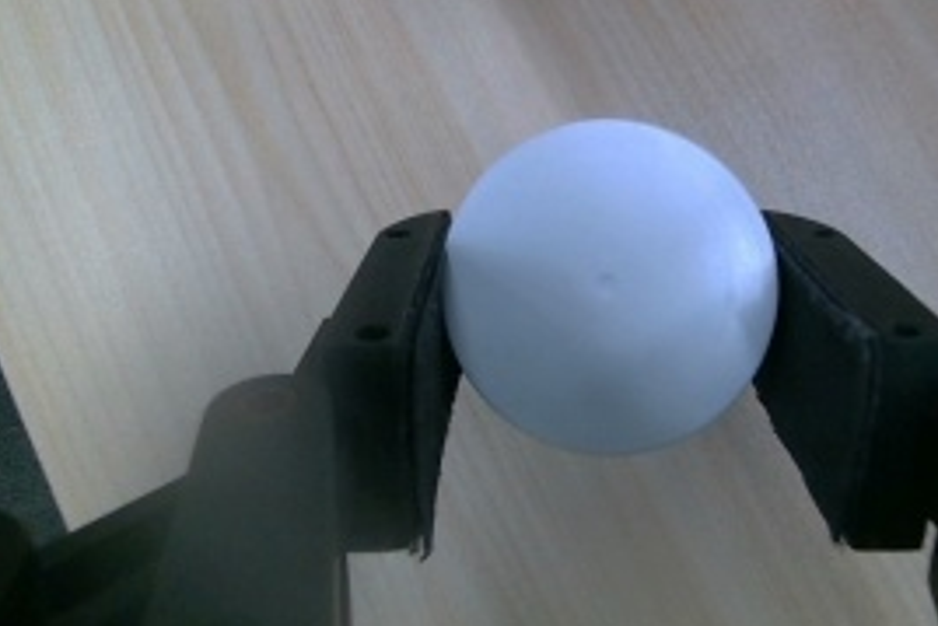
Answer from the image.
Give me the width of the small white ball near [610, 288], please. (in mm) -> About 39 millimetres.
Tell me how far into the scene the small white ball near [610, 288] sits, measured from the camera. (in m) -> About 0.087 metres.
